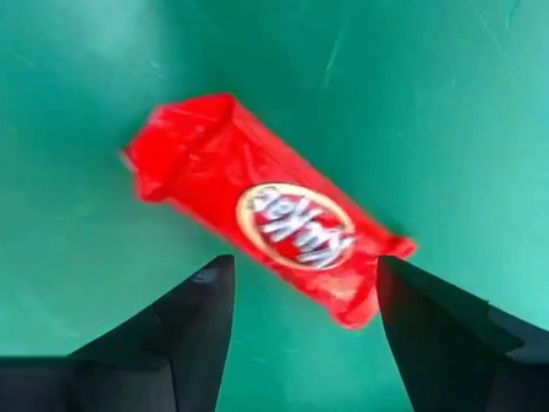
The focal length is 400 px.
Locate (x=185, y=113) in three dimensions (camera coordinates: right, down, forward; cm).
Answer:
(-2.4, -2.5, 10.5)

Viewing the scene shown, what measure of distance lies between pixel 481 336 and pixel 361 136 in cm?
7.1

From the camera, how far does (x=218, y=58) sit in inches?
3.99

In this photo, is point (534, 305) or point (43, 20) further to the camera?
point (534, 305)

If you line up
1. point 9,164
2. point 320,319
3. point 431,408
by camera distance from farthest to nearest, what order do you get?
point 320,319 > point 9,164 > point 431,408

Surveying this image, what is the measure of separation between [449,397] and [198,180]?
8.0cm

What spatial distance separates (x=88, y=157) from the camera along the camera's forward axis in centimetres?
10.7

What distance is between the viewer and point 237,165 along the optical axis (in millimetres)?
112

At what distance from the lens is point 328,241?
12.7 cm

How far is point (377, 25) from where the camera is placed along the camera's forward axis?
0.342 feet

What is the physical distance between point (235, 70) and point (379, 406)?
0.170 meters

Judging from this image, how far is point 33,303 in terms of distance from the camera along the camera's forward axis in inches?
4.98

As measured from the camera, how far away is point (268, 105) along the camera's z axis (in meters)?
0.110

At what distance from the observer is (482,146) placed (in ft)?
0.421

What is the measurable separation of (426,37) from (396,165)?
0.126 feet

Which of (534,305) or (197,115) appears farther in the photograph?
(534,305)

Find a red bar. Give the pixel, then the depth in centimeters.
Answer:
(269, 209), 11.9 centimeters

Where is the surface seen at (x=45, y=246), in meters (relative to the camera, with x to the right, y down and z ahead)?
(-0.069, 0.012, 0.118)
